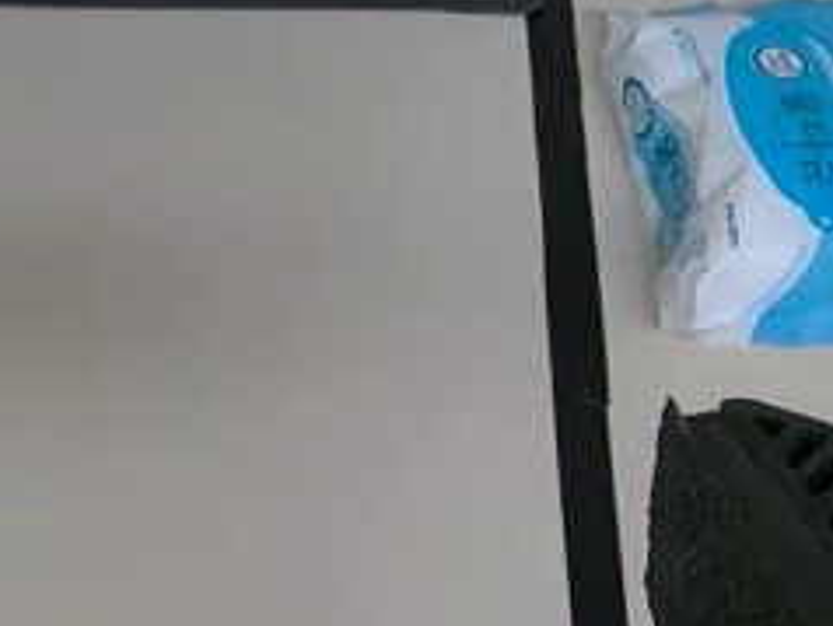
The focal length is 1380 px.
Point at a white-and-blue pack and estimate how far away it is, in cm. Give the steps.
Location: (785, 243)
Opposite edges: (737, 13), (810, 344)
Span in pixels = √((810 - 737)² + (344 - 13)²) = 339 px
Real span ≈ 11.8 cm
Depth = focal length · real span / span in pixels = 1380 · 11.8 / 339 = 48.0 cm
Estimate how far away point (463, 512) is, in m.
0.45
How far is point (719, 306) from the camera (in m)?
0.45
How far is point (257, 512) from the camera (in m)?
0.45
